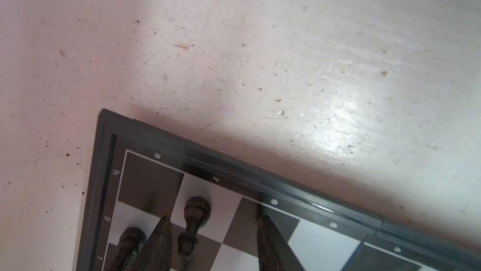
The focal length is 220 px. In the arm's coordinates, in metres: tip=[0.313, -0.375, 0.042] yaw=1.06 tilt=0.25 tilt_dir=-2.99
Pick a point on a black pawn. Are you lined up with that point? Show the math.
Black pawn: pixel (195, 216)
Going straight down, the gripper lands at: (214, 216)
Offset right in the image ≈ -0.008 m
Offset up in the image ≈ 0.004 m
Image right, in the arm's axes = (cos(yaw), sin(yaw)) = (cos(1.06), sin(1.06)) = (0.489, 0.872)
Image up, in the arm's axes = (-sin(yaw), cos(yaw)) = (-0.872, 0.489)
Move = offset right · image right + offset up · image up = -0.008 · (0.489, 0.872) + 0.004 · (-0.872, 0.489) = (-0.007, -0.005) m
New position = tip + move = (0.313, -0.375) + (-0.007, -0.005) = (0.306, -0.380) m
Distance to move = √((-0.007)² + (-0.005)²) = 0.009 m
Lined up (within 0.02 m)? 0.009 < 0.02, so yes
